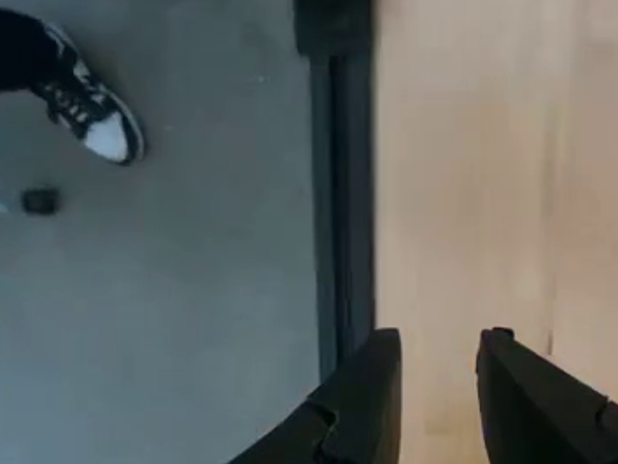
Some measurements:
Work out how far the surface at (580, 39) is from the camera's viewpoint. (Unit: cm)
The surface at (580, 39) sits about 14.7 cm away.
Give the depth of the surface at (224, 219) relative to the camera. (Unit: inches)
Somewhere near 43.6 in.
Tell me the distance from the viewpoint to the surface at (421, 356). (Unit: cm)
Maybe 18.1 cm.
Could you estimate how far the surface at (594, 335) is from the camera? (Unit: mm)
Somewhere near 160 mm.
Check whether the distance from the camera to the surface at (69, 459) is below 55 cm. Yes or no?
no
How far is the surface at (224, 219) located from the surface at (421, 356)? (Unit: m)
Straight line: 0.947 m.
